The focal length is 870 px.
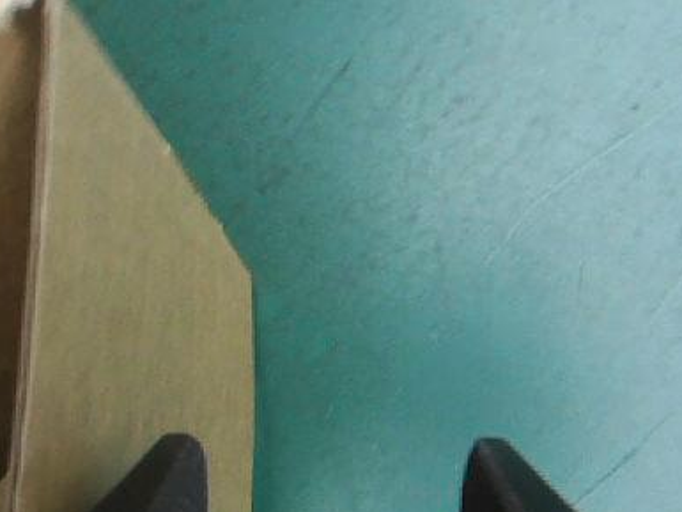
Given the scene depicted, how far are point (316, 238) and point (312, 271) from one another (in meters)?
0.011

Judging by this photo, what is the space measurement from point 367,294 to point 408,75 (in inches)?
2.77

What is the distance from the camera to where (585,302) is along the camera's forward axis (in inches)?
10.48

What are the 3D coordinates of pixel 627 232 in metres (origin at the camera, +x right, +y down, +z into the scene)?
(0.086, -0.007, 0.265)

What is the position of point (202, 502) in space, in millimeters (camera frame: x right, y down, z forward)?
(-18, 33, 116)

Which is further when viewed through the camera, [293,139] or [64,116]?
[293,139]

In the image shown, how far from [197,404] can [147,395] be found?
0.140 ft

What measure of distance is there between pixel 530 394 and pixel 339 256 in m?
0.072

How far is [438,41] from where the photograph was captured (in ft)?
0.905

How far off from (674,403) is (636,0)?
12.1 cm

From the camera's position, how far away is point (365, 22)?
0.279 metres

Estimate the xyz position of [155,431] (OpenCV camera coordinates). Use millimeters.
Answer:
(-34, 32, 160)

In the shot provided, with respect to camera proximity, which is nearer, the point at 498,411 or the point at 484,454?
the point at 484,454

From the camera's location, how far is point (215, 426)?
215 mm

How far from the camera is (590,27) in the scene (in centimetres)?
27.0

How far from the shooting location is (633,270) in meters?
0.265

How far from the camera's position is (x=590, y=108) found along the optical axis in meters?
0.269

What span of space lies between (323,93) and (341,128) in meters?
0.013

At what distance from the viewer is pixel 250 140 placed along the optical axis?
283 mm

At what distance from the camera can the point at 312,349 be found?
10.91 inches

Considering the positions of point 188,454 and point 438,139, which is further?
point 438,139
